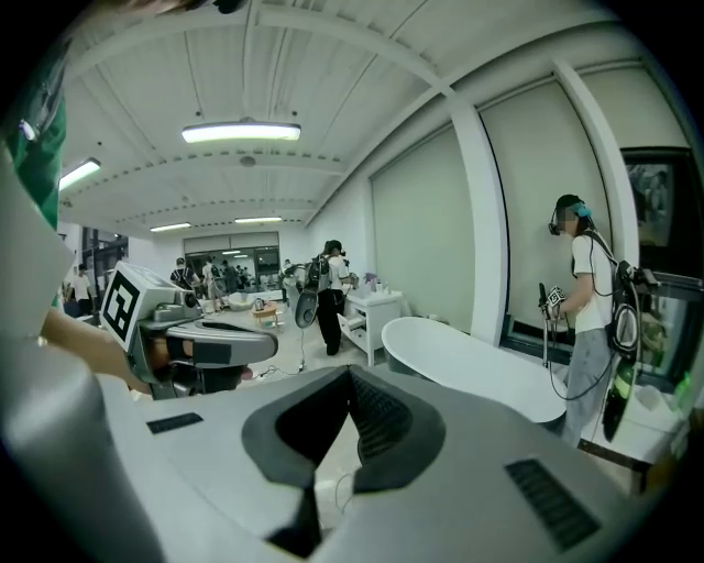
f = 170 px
Measured from the camera, the farther of pixel 356,343 and pixel 369,222 is pixel 369,222.
Measured from the camera, the farther of pixel 397,196 and pixel 293,332 is pixel 293,332.
Measured from the camera, the farther of pixel 358,323 and pixel 290,329 is pixel 290,329.
As far as I can tell, pixel 266,246 is 4.43m from the camera.
The actual distance between pixel 290,329 and pixel 356,343 is close to 1.55m.
